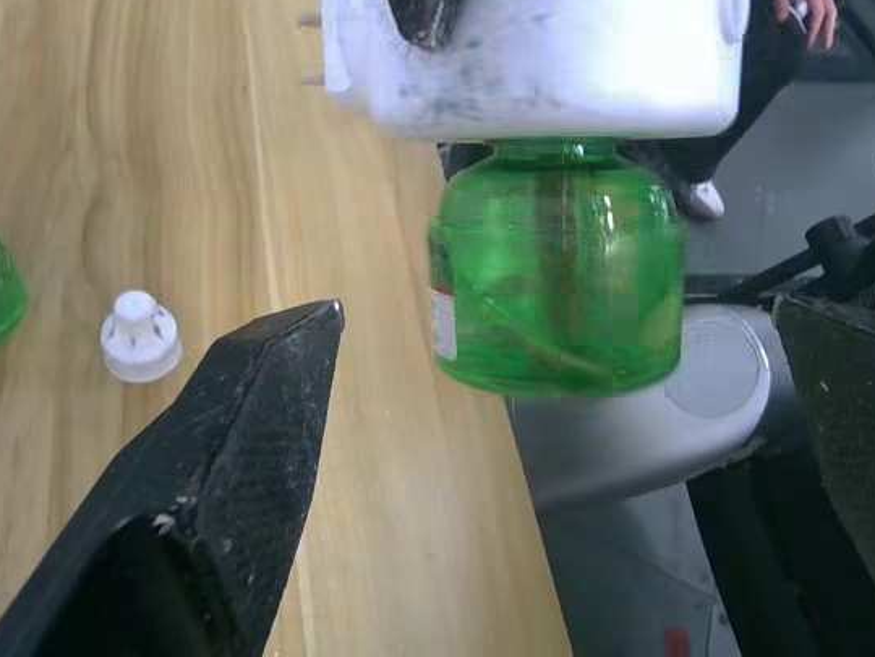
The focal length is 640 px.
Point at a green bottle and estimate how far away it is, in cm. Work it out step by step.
Location: (558, 268)
Edge pixels: (431, 268), (682, 268)
Size in pixels = 682 − 431 = 251 px
Actual size ≈ 4.1 cm
Distance from the camera = focal length × actual size ÷ size in pixels = 640 × 4.1 ÷ 251 = 10.5 cm
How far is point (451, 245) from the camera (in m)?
0.102
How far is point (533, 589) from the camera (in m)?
0.263
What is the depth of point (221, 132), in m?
0.341
